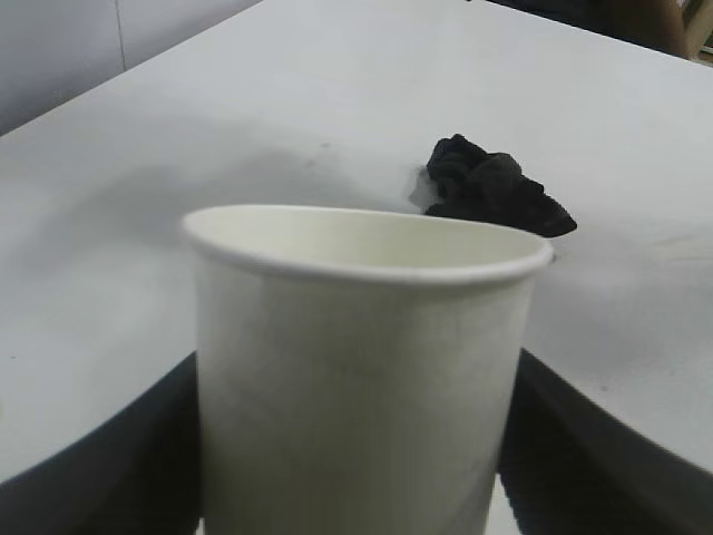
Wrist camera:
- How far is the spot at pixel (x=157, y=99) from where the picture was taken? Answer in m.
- The camera sees the spot at pixel (x=157, y=99) at a depth of 0.418 m.
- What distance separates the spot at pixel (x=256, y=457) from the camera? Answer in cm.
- The z-distance from the camera to the spot at pixel (x=256, y=457) is 8.7 cm.
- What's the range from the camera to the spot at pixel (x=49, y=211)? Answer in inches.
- The depth of the spot at pixel (x=49, y=211) is 12.5 in.
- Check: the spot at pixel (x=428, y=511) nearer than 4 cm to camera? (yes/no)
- No
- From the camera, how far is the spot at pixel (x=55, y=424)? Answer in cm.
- In camera coordinates, the spot at pixel (x=55, y=424) has a depth of 23.0 cm.
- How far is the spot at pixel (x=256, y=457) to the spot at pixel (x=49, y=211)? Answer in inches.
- The straight-line distance between the spot at pixel (x=256, y=457) and the spot at pixel (x=49, y=211) is 11.1 in.
